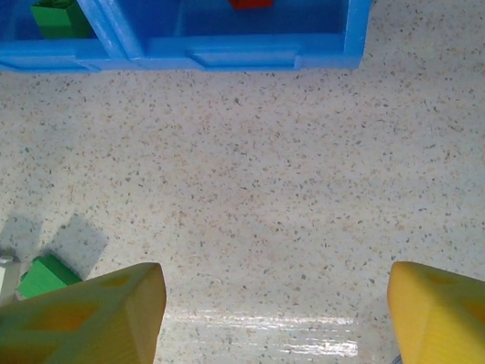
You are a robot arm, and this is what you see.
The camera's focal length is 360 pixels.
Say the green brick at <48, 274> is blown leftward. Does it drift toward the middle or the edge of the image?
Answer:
The edge
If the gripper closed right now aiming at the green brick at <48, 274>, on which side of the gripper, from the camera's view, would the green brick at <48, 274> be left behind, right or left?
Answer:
Left
